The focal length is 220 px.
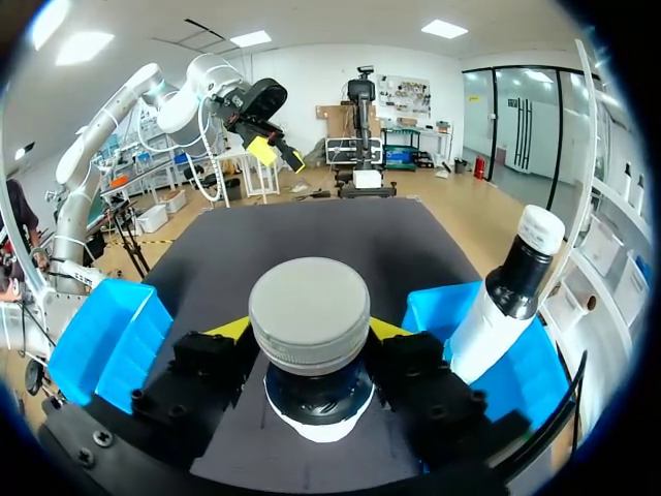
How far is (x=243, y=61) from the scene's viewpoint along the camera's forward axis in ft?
9.42

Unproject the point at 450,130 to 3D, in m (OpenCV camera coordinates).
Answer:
(2.659, -2.234, 3.378)

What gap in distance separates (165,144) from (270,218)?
461.0cm

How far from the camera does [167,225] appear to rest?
228.1cm

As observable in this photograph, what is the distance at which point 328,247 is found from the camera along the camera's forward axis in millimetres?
435

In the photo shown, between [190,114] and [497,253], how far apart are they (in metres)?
2.21

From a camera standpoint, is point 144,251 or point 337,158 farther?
point 337,158

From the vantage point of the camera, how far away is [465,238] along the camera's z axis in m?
1.70

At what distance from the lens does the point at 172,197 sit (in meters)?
2.57

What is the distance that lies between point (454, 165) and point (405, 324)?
4.31 metres

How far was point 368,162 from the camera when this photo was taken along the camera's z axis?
7.694 feet

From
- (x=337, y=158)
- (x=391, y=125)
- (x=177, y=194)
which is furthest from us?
(x=391, y=125)

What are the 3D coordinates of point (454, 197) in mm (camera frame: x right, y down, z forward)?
(1789, -577, 2421)

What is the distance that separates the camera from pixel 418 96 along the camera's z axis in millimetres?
3190

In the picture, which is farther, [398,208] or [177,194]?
[177,194]

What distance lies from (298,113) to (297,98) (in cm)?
29.0

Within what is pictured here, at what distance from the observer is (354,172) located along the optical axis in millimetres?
2357
